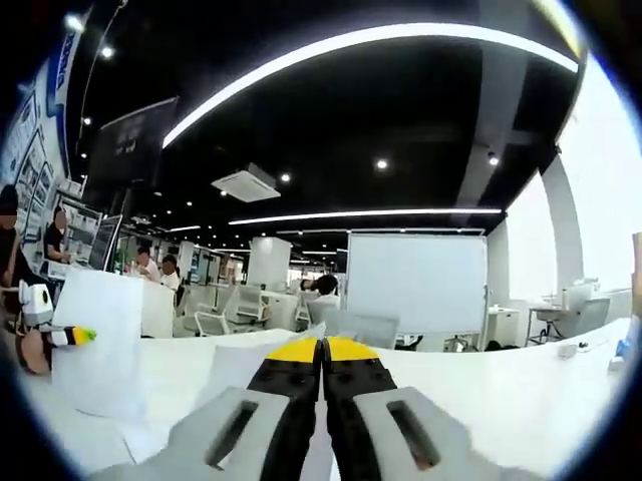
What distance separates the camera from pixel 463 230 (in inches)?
180.55

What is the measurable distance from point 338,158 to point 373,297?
2.47 m

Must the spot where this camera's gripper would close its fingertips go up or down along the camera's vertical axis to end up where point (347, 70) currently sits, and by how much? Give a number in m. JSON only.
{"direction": "up", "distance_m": 1.810}

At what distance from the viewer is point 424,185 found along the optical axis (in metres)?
3.34

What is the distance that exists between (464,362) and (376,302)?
0.66 metres

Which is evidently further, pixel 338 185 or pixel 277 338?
pixel 338 185

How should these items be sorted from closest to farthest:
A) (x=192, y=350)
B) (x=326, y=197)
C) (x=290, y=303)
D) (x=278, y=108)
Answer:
(x=192, y=350) → (x=278, y=108) → (x=290, y=303) → (x=326, y=197)

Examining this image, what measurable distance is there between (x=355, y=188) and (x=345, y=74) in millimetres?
2304

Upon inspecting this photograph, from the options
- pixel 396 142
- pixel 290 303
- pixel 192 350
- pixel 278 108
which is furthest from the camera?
pixel 290 303

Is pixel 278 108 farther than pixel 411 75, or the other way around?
pixel 278 108

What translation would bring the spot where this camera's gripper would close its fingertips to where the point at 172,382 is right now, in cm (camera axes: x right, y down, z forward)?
(-33.7, 24.7, 16.9)

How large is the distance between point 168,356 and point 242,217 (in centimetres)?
518.1

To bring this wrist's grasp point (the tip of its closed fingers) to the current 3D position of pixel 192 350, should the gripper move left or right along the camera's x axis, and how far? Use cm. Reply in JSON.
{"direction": "left", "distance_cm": 42.2}

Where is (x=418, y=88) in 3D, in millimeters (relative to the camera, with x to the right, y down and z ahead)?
(1027, -1639, 1603)

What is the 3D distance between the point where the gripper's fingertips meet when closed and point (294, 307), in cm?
373.0

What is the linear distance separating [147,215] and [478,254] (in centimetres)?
718.0

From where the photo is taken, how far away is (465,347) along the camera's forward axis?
111.62 inches

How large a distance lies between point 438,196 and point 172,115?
416.6 centimetres

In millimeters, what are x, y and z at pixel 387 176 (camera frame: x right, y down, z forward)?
(1109, -1122, 3294)

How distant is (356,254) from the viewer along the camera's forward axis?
1.27 metres

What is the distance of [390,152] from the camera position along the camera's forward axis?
274.5cm

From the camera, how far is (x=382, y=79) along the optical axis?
1.62 meters

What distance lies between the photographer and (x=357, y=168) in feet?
10.57

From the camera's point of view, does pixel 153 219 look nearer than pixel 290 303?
No

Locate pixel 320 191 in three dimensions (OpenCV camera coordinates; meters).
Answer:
(-0.018, -1.019, 4.063)

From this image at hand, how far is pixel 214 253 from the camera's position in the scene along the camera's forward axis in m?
4.87

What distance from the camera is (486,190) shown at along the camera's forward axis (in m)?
2.91
